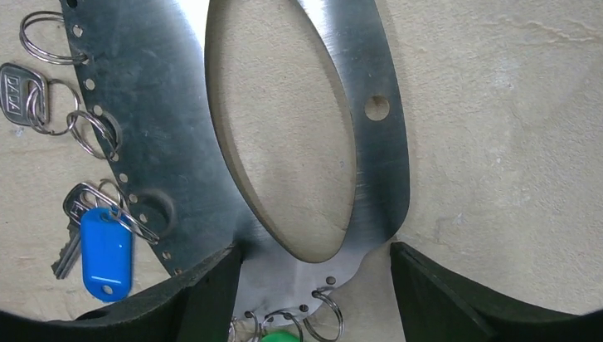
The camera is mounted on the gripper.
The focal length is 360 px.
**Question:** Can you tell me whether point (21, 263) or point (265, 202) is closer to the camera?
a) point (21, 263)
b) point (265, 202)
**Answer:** b)

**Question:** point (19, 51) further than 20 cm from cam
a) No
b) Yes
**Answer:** a)

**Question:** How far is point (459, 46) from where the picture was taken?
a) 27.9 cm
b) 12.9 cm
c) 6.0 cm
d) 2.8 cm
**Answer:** b)

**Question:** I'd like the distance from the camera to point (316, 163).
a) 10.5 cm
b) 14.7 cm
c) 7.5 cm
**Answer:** b)

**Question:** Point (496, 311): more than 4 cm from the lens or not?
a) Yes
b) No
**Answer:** a)

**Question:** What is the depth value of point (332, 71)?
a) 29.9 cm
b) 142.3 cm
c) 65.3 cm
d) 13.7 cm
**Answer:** d)

